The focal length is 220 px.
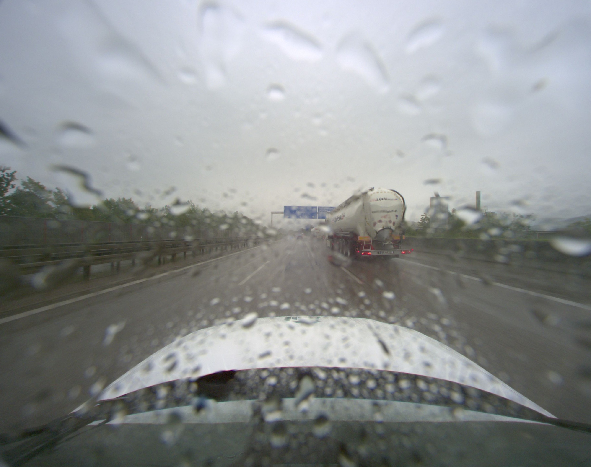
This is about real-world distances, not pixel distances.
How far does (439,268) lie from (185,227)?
199 ft

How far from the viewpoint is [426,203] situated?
31.2 feet

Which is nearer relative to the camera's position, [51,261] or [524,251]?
[51,261]

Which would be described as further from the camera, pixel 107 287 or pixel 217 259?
pixel 217 259

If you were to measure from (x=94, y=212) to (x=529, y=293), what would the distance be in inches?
1796

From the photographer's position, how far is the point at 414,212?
1008 cm

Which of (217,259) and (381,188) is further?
(217,259)

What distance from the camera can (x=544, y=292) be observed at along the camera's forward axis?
5523mm

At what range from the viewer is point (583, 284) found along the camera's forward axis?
618 centimetres

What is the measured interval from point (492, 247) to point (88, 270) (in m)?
19.0

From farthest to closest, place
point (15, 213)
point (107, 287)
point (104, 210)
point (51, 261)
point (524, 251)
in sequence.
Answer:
1. point (104, 210)
2. point (15, 213)
3. point (524, 251)
4. point (51, 261)
5. point (107, 287)

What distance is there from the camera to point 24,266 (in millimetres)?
6206

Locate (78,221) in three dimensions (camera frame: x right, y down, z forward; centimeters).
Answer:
(-2775, -131, 2773)

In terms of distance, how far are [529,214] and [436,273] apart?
16.2 metres

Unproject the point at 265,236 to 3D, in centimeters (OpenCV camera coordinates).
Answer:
(-995, 121, 6538)

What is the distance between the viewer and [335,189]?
6488 cm

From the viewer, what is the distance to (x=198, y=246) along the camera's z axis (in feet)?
52.7

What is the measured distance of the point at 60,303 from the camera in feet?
16.9

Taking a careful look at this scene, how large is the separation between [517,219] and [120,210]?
52.5 metres

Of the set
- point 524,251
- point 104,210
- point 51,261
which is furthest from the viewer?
point 104,210

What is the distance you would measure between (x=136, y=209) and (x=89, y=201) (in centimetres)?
695

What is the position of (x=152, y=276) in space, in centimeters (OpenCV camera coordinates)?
(-558, 165, 838)

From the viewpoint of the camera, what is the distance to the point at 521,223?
17.4m
